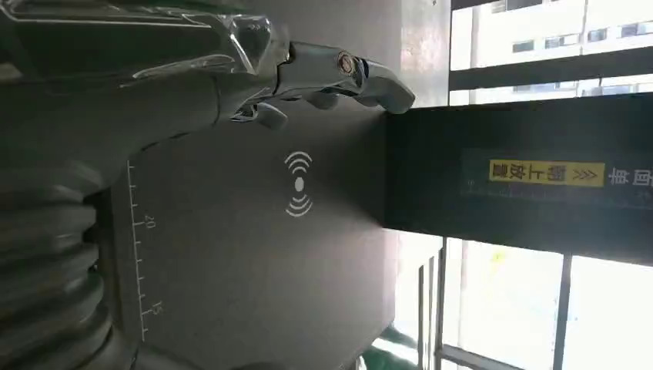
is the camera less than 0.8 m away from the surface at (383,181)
yes

